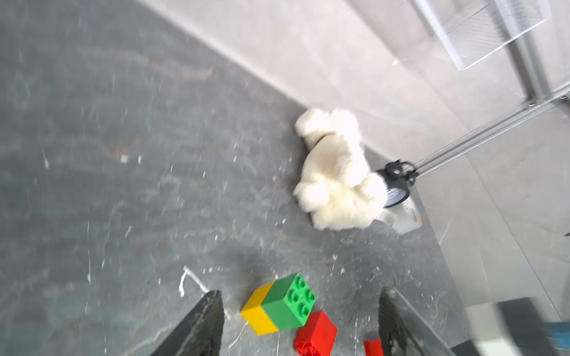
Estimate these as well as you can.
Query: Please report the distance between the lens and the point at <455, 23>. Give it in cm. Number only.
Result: 47.9
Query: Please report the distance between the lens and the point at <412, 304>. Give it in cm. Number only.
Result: 50.7
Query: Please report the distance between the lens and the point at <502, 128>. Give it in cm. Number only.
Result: 73.3
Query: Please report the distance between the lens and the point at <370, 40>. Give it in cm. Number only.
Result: 51.3
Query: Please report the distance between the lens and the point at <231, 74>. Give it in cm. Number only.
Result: 46.9
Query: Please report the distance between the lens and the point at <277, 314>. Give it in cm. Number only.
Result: 25.1
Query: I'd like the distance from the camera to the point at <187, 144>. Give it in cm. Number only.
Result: 33.9
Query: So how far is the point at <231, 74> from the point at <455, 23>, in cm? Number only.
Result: 46.9
